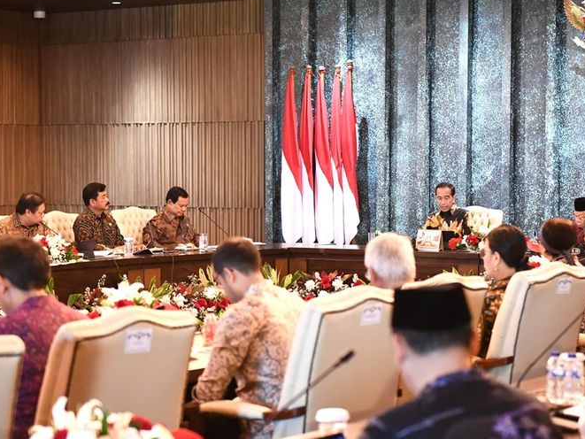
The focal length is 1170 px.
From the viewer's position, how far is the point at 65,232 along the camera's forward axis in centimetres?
1103

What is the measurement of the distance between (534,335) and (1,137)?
9.47 metres

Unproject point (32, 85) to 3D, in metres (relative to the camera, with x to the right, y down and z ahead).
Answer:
(-3.06, -1.58, 13.85)

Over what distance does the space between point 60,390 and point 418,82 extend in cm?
846

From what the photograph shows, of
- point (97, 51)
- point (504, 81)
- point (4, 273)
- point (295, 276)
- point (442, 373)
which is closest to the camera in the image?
point (442, 373)

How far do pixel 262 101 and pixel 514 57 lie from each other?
2859mm

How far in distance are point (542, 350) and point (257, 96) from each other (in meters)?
7.83

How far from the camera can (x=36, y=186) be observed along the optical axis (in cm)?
1396

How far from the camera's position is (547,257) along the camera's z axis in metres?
6.69

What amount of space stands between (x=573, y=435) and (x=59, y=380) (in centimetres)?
159

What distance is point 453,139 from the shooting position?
38.0ft

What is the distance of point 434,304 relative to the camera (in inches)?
92.5

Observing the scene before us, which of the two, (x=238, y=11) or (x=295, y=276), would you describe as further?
(x=238, y=11)

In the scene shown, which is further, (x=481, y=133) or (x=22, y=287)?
(x=481, y=133)

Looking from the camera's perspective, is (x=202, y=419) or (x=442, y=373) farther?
(x=202, y=419)

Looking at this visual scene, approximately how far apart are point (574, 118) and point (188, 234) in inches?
151

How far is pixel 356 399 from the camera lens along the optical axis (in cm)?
440

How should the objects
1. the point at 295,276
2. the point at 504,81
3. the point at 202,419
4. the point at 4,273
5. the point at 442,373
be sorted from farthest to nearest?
the point at 504,81 > the point at 295,276 > the point at 202,419 > the point at 4,273 > the point at 442,373

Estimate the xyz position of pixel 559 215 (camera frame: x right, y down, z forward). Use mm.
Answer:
(2529, -38, 11020)

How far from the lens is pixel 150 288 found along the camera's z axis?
6.49 metres

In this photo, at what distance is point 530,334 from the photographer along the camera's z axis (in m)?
5.21

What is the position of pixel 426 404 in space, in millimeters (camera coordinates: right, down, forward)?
(250, 346, 2184)

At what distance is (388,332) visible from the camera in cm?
445
